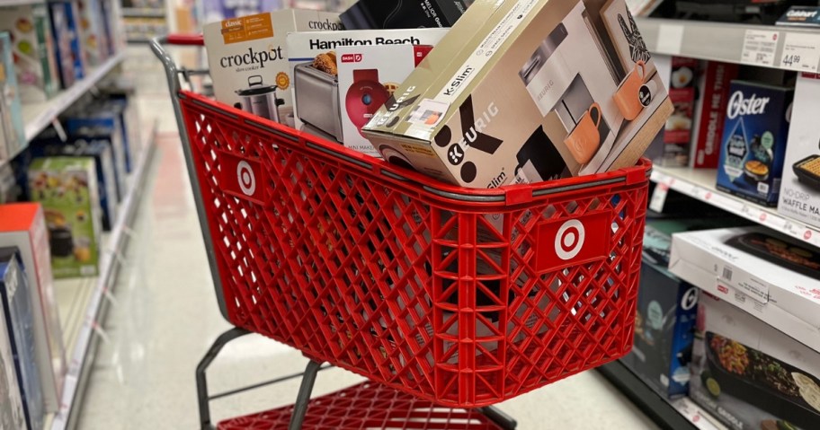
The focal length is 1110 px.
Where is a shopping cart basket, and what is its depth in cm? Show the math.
Position in the image: (411, 260)
Endpoints: (195, 196), (630, 318)
Size in the image = sqrt((630 - 195)^2 + (318 - 196)^2) = 452 px
Actual size: about 89.2 cm
Depth = focal length * actual size / size in the image = 1110 * 89.2 / 452 = 219.1 cm
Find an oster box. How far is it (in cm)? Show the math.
Position in the image: (754, 141)
Endpoints: (748, 199), (761, 83)
Size in the image = sqrt((761 - 748)^2 + (199 - 83)^2) = 117 px
Actual size: about 29.2 cm
Depth = focal length * actual size / size in the image = 1110 * 29.2 / 117 = 277.0 cm
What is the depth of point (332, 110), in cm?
226.5
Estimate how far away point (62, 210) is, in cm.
385.1
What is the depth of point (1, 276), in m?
2.58
